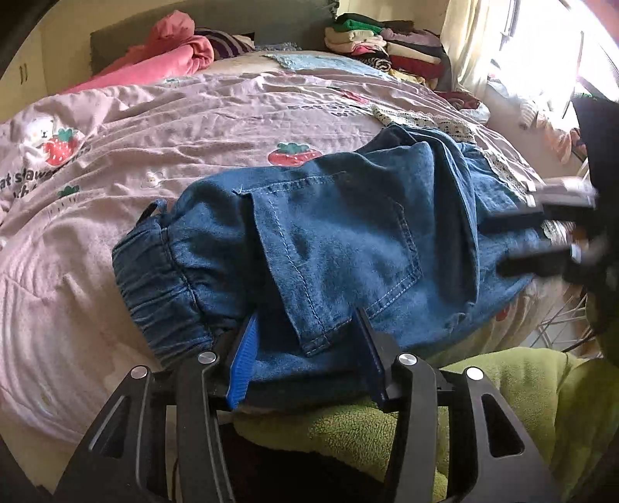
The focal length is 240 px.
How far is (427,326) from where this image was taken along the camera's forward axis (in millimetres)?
127

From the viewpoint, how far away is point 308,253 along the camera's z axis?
126mm

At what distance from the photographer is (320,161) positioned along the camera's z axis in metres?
0.170

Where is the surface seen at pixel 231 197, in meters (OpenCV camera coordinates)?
(-0.039, -0.030, 0.116)

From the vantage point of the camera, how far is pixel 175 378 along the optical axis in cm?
6.6

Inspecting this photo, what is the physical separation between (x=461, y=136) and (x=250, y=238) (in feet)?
1.308

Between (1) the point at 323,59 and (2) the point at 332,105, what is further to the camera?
(1) the point at 323,59

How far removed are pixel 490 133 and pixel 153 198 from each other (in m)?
0.687

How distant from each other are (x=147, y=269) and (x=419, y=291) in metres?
0.153

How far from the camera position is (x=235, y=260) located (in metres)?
0.108

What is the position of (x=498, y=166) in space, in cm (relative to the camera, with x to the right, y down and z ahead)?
(31.8, -14.6, 28.1)

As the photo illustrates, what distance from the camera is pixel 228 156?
218 mm

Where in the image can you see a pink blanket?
(166,54)

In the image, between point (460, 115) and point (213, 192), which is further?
point (460, 115)

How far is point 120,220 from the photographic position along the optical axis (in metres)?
0.148

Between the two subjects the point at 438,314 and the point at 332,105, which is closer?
the point at 438,314

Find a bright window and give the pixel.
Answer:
(549, 58)

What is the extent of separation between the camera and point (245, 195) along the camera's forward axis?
0.391 ft

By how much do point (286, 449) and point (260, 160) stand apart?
0.765 ft

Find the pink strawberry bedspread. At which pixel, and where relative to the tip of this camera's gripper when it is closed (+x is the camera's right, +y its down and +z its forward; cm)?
(155, 128), offset (-21.0, -21.0, 11.5)
